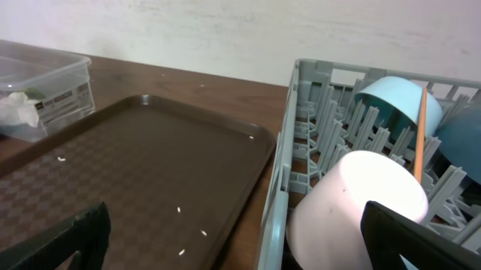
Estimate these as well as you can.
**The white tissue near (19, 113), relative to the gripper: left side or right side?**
left

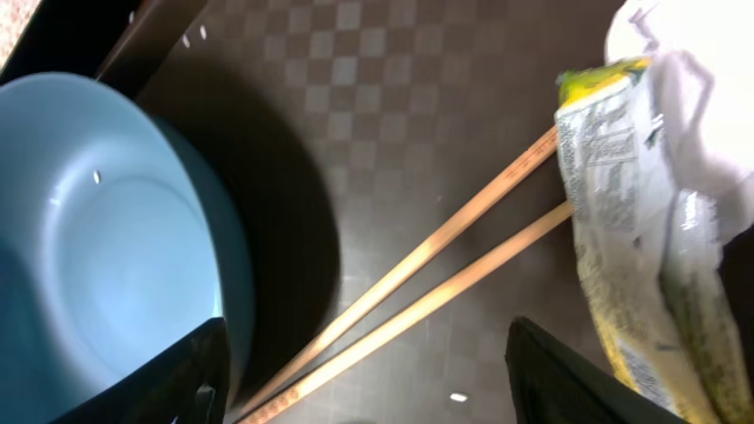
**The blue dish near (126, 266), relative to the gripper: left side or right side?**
left

